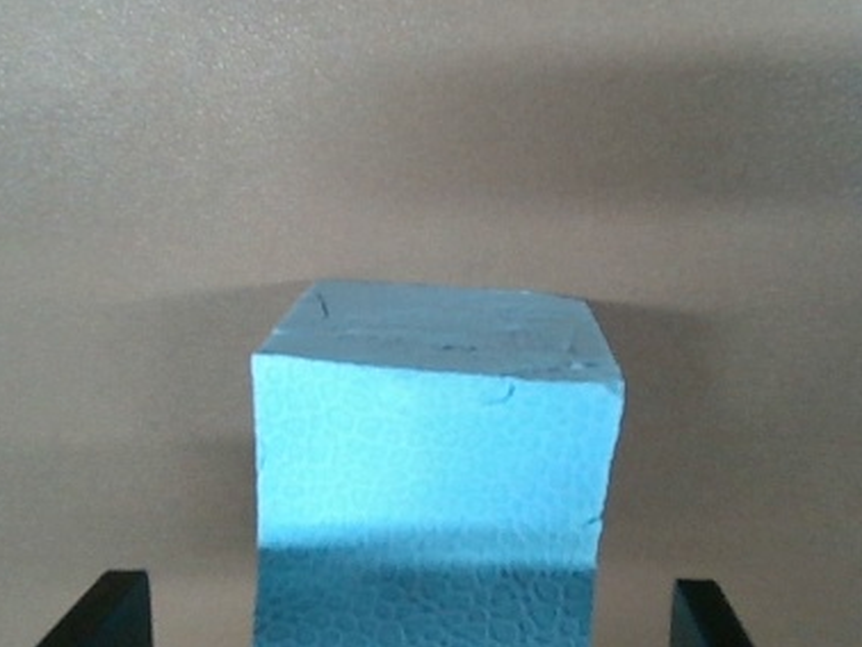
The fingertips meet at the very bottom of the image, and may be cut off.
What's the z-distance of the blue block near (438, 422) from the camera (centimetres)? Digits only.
13.3
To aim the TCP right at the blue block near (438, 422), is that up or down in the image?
up
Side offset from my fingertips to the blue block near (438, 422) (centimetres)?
right 0.6
